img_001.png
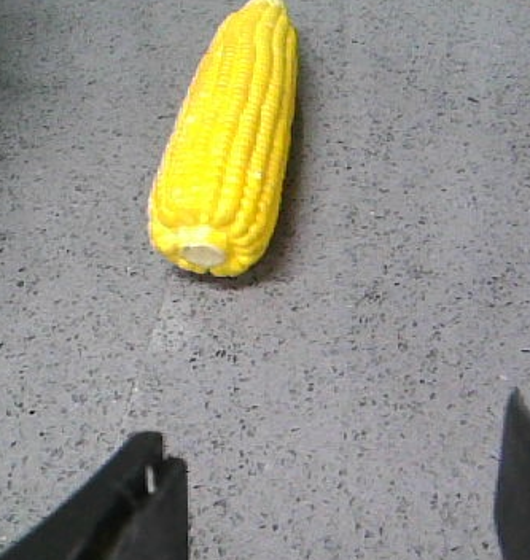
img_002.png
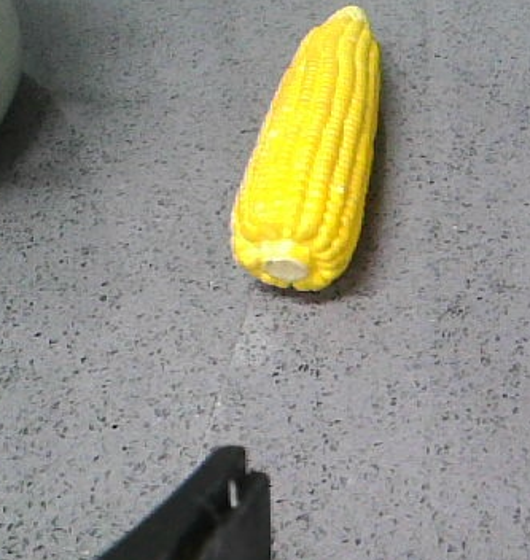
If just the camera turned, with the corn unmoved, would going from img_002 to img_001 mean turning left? no
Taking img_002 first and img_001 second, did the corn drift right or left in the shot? left
